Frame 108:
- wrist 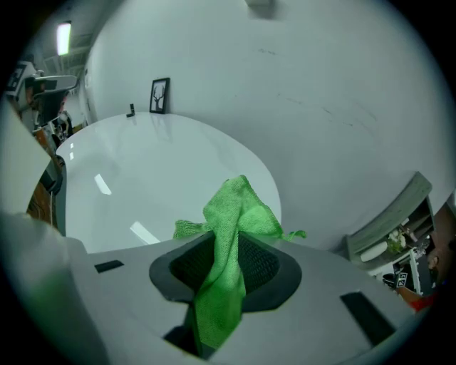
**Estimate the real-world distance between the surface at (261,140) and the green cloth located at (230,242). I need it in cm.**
40.2

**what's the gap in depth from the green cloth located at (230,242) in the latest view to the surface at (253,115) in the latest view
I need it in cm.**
26.0

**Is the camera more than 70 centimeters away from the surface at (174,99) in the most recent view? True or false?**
false

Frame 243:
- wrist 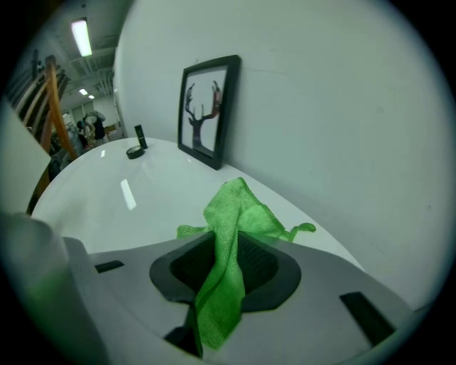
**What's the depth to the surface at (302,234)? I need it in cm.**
12.2

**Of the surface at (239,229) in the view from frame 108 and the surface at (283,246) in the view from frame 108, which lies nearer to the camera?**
surface at (283,246) in the view from frame 108

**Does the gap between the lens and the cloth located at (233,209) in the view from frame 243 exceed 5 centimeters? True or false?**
true

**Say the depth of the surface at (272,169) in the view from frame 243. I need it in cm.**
17.7

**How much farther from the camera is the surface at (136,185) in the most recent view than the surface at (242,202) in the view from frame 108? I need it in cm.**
3.6

